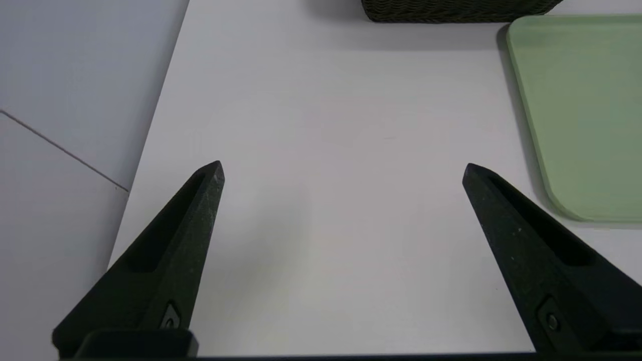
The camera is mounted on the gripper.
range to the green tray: 36.8 cm
